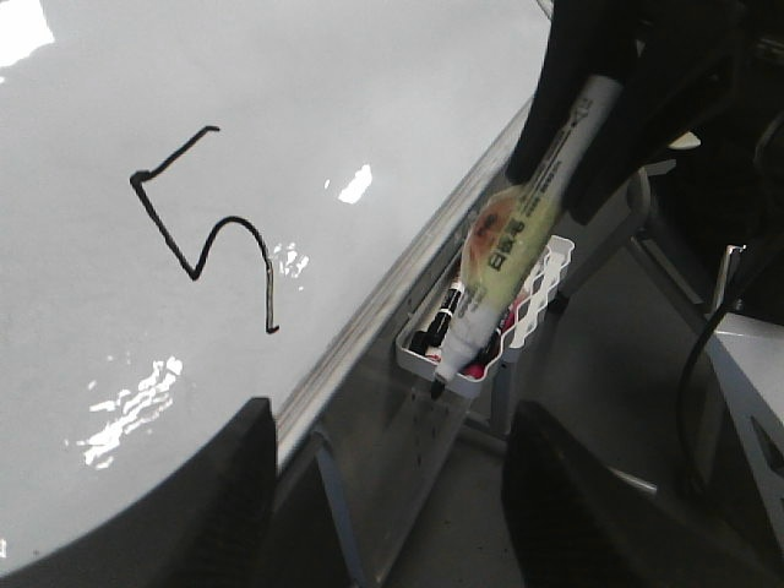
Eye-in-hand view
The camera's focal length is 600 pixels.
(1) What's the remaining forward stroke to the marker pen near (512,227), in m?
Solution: 0.103 m.
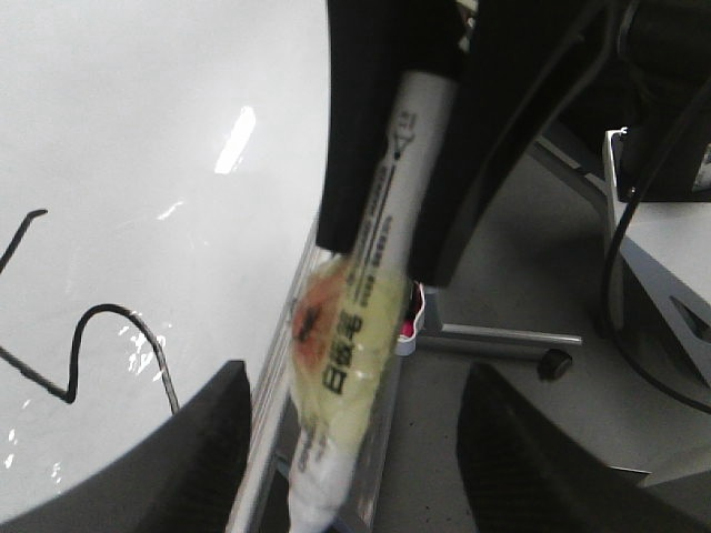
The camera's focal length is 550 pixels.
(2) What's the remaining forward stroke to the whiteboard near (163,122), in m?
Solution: 0.230 m.
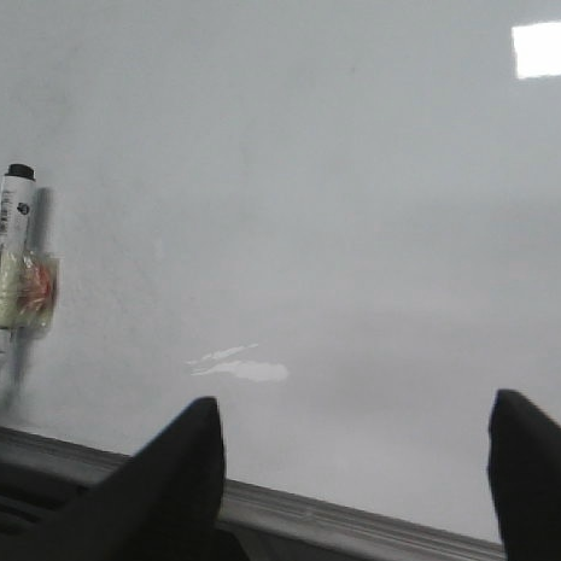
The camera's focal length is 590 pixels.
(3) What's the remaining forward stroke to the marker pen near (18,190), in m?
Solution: 0.253 m.
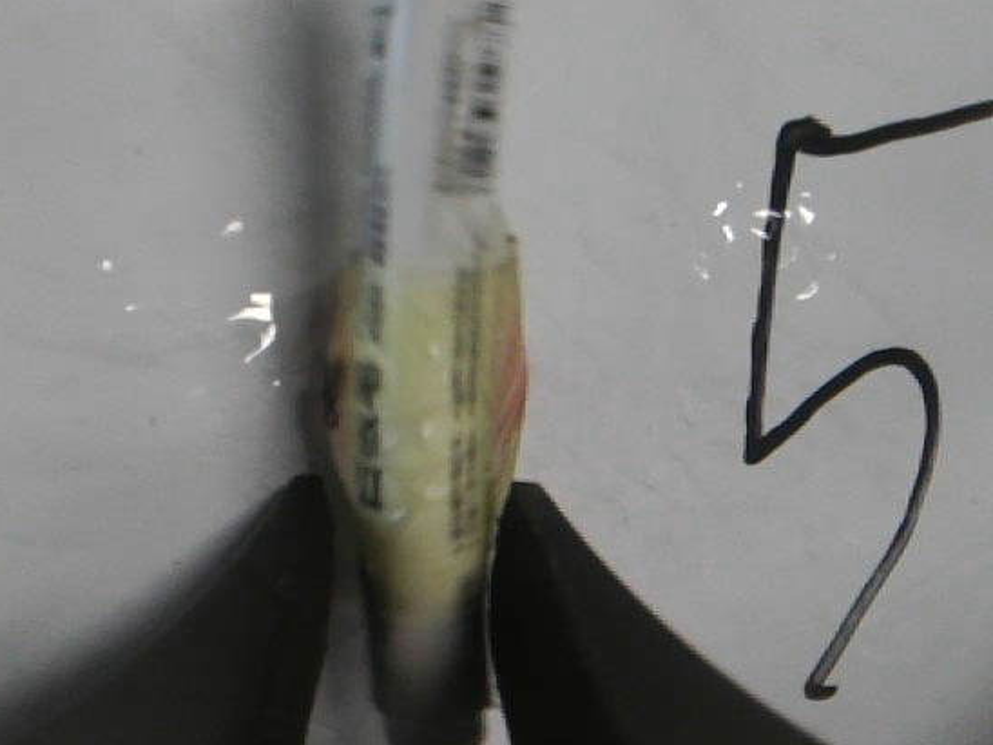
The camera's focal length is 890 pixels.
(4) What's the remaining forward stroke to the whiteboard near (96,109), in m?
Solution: 0.019 m.
